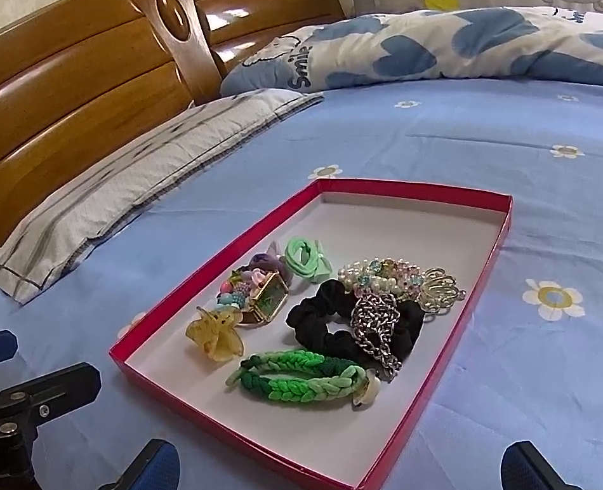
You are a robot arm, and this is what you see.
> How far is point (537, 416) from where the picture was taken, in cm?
Roughly 15.9 cm.
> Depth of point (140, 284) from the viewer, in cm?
Roughly 39.4 cm from the viewpoint.
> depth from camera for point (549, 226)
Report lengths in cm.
The depth is 30.0 cm.
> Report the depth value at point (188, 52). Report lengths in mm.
Depth: 1087 mm.
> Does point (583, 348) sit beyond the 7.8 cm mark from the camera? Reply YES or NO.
YES.
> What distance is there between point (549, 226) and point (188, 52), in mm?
That's roughly 1139 mm.
